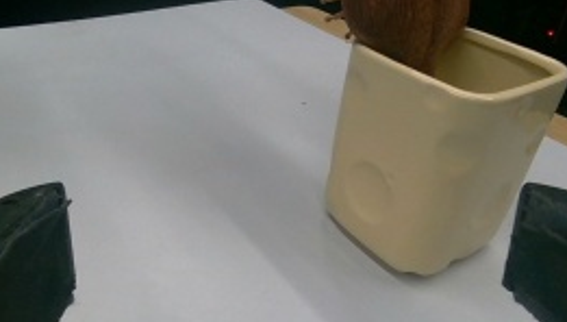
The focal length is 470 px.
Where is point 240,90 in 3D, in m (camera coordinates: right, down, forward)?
(-0.040, -0.064, 0.429)

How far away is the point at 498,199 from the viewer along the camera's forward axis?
246mm

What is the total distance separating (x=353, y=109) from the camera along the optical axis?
24.2cm

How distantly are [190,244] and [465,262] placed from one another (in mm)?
155

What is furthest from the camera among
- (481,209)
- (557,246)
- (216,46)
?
(216,46)

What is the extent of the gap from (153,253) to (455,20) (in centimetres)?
19.3

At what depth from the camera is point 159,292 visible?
0.23m

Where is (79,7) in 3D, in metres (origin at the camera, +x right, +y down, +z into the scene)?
(-0.335, -0.251, 0.753)

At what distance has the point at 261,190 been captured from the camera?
1.015 feet

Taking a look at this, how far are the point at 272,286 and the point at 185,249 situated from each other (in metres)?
0.05

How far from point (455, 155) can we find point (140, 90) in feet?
0.96

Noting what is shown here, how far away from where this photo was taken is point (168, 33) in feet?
1.74

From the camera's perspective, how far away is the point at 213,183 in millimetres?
310

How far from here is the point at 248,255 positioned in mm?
259

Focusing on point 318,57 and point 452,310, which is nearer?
point 452,310

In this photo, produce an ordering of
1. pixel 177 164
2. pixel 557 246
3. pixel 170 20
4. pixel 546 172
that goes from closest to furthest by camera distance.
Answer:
1. pixel 557 246
2. pixel 177 164
3. pixel 546 172
4. pixel 170 20

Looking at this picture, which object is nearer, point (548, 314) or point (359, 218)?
point (548, 314)

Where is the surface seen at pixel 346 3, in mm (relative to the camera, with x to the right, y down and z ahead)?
(30, -75, 230)

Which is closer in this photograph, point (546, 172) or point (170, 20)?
point (546, 172)

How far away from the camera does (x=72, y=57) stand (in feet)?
1.49

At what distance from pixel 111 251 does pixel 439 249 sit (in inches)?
6.75

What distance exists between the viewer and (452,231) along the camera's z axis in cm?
23.4

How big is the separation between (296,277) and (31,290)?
0.615ft
